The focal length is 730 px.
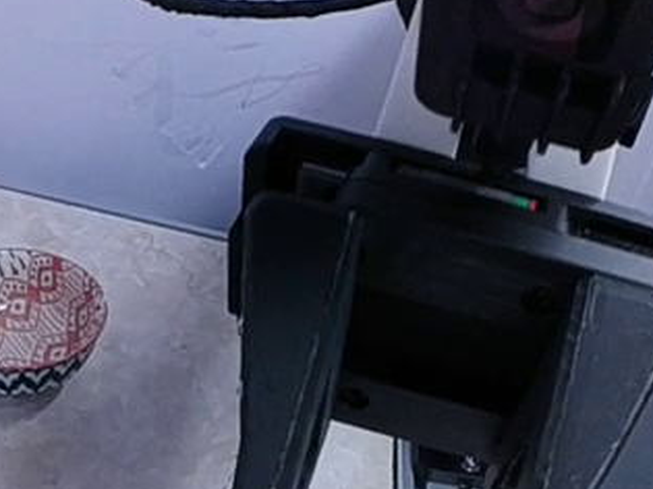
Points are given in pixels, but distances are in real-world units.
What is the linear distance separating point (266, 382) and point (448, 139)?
6.6 centimetres

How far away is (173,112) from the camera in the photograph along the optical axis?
0.672 m

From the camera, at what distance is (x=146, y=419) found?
0.438 meters

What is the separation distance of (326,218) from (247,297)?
2.0 centimetres

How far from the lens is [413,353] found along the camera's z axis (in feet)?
0.513

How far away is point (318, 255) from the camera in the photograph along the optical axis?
0.419ft

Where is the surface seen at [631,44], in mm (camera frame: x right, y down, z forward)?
(41, -28, 91)

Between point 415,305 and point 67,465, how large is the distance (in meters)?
0.317

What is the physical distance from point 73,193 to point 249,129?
0.655ft

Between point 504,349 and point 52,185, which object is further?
point 52,185

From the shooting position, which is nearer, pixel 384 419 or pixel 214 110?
pixel 384 419

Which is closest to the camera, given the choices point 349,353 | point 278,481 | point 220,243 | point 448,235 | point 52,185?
point 278,481

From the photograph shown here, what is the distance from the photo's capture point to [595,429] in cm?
11.0

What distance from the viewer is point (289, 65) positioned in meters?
0.644

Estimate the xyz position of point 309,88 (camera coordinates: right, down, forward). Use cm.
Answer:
(-1.5, -14.2, 65.4)

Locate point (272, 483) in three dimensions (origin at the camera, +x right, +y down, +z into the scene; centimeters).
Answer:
(-0.8, 3.6, 10.7)

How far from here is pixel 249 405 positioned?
11.4cm

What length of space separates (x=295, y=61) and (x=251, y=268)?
54.1 centimetres

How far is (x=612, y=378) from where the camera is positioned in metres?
0.115

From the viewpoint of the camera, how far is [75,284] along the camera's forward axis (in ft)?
1.500

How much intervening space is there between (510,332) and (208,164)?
58.1cm

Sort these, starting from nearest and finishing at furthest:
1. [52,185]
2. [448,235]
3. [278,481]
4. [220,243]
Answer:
[278,481] < [448,235] < [220,243] < [52,185]

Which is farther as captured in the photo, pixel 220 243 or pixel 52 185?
pixel 52 185
